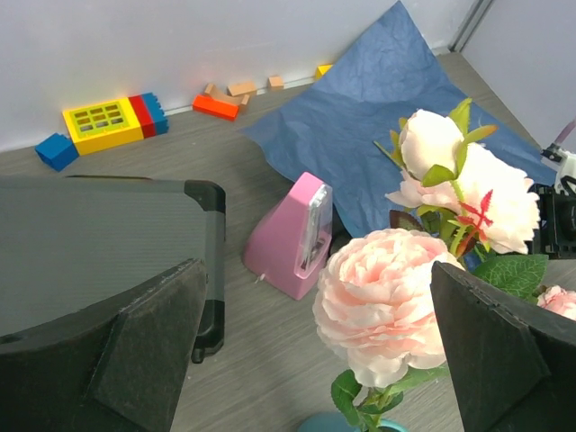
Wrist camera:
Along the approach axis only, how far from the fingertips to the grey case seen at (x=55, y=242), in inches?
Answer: 6.8 in
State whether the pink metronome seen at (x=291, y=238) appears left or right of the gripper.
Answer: left
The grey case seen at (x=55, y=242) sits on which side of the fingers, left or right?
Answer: left
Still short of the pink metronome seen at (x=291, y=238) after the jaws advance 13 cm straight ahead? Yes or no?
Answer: yes
